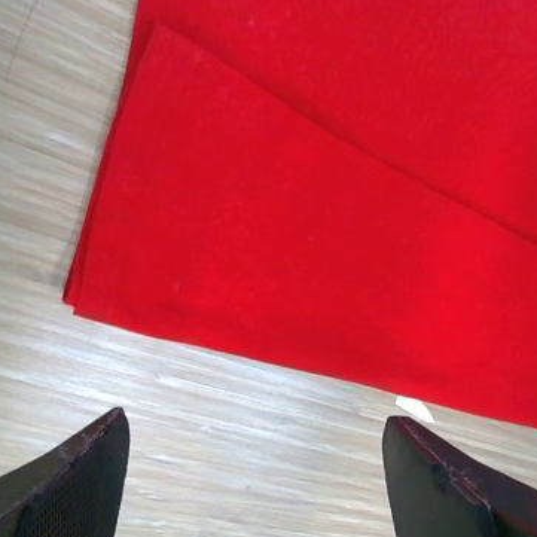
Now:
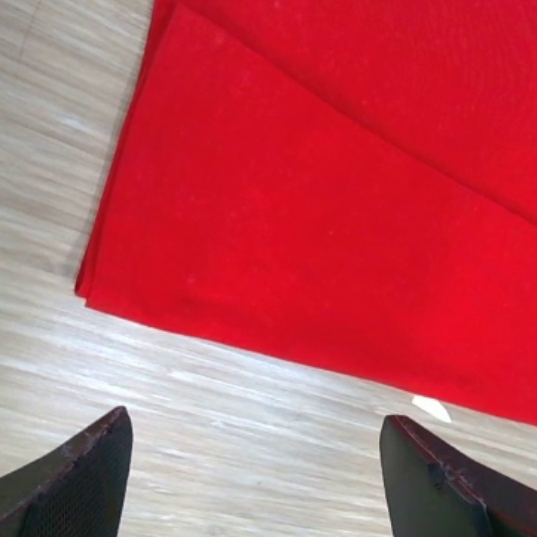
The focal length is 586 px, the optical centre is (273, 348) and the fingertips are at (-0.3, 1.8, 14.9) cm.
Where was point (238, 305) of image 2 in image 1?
[223, 311]
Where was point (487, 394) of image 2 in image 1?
[469, 395]
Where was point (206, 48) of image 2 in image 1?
[184, 64]
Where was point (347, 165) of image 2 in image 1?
[324, 174]
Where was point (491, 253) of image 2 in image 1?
[466, 257]
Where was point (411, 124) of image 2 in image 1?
[383, 134]
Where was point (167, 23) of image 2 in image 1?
[147, 41]
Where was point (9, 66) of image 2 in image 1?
out of view
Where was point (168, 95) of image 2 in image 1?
[150, 110]
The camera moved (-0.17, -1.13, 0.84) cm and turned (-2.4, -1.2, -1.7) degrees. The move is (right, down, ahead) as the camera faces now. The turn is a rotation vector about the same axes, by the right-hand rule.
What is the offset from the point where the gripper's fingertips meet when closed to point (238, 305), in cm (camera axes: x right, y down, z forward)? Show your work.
Match in image 1: (223, 311)
Lens distortion: small
Without the rotation = (223, 311) rotated by (2.4, 1.2, 1.7) degrees = (237, 285)
Disparity in y = 285 - 305 = -20 px
Pixels from centre = 285 - 348 = -63 px
Depth = (focal length · move down - pixels from centre · move ahead) / disparity = (586 · (-1.13) - (-63) · 0.84) / (-20) = (-662.18 - (-52.92)) / (-20) = -609.26 / (-20) = 30.5 cm
Right of the camera = (x - centre x) · depth / focal length = (238 - 273) · 30.5 / 586 = -1.8 cm
Down from the camera = (y - centre y) · depth / focal length = (305 - 348) · 30.5 / 586 = -2.2 cm
From the fingertips = (right, down, depth) - fingertips = (-1.8, -2.2, 30.5) - (-0.3, 1.8, 14.9) = (-1.5, -4.0, 15.6) cm
Between the fingers? no
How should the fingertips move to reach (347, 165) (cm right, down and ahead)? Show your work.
Match in image 1: (324, 174)
Lens distortion: small
Without the rotation = (324, 174) rotated by (2.4, 1.2, 1.7) degrees = (343, 148)
Disparity in y = 148 - 165 = -17 px
Pixels from centre = 148 - 348 = -200 px
Depth = (focal length · move down - pixels from centre · move ahead) / disparity = (586 · (-1.13) - (-200) · 0.84) / (-17) = (-662.18 - (-168)) / (-17) = -494.18 / (-17) = 29.1 cm
Right of the camera = (x - centre x) · depth / focal length = (347 - 273) · 29.1 / 586 = 3.7 cm
Down from the camera = (y - centre y) · depth / focal length = (165 - 348) · 29.1 / 586 = -9.1 cm
From the fingertips = (right, down, depth) - fingertips = (3.7, -9.1, 29.1) - (-0.3, 1.8, 14.9) = (4.0, -10.9, 14.2) cm
Between the fingers? no
